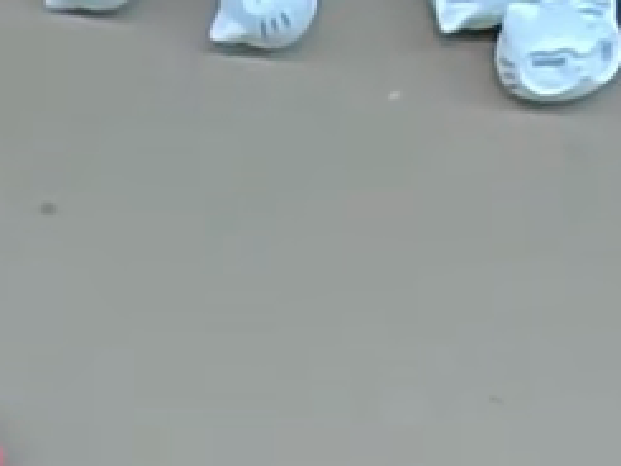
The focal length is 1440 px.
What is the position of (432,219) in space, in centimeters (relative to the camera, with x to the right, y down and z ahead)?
(2.5, -0.3, 30.8)

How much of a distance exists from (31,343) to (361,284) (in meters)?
0.069

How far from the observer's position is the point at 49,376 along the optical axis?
27.8cm

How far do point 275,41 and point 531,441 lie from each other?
0.100m

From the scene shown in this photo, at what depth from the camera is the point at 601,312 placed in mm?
302

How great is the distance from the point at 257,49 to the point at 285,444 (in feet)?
0.294

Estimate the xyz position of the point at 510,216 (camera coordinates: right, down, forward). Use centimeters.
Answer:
(4.1, -0.3, 31.0)

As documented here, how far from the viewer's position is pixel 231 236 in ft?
0.986

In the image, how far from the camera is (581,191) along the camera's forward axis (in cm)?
31.4

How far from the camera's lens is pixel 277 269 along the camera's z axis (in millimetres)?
298

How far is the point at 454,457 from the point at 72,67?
0.116 m

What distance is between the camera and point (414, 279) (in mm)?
301

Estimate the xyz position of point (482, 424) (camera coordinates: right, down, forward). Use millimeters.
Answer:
(34, 38, 288)

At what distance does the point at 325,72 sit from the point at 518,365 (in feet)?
0.256

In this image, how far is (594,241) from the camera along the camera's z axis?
1.013 ft

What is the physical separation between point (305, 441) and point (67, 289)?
5.7cm

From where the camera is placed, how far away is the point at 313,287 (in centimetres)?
29.7

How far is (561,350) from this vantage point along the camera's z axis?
0.297 metres
